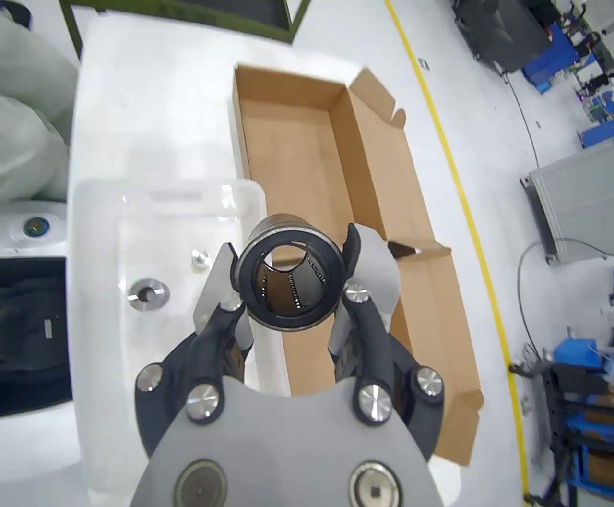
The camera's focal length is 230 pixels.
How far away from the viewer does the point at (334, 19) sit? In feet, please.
5.0 feet

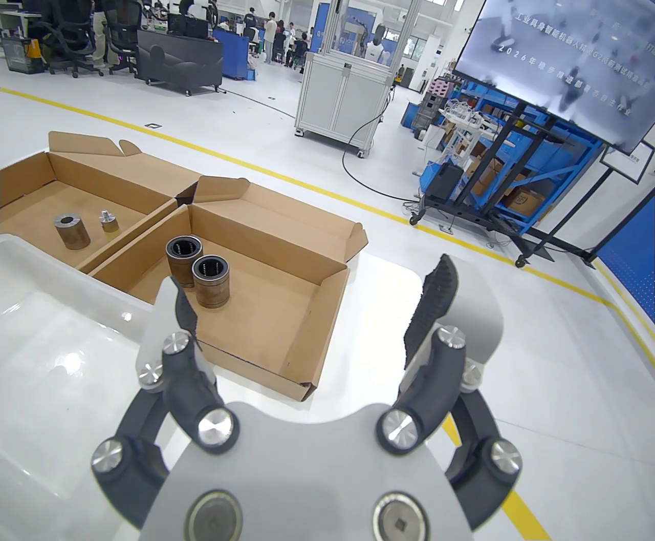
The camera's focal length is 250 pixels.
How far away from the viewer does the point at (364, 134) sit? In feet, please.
9.1 feet

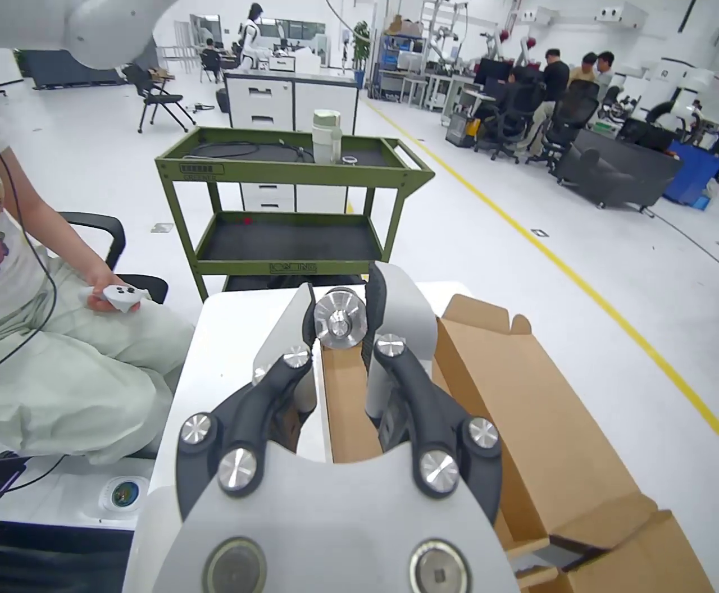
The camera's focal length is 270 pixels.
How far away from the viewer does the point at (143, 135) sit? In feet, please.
9.6 feet

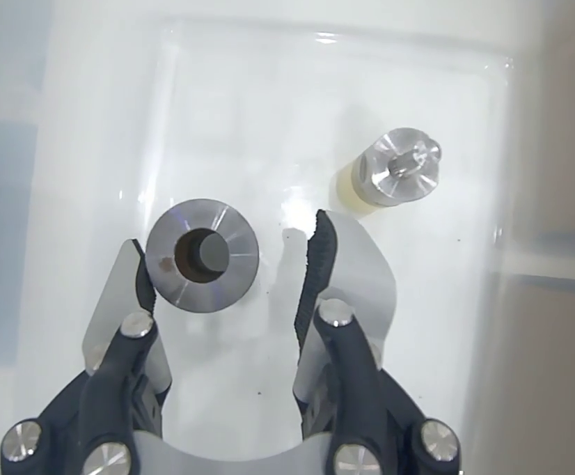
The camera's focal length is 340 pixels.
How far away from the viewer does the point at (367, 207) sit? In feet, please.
0.5 feet

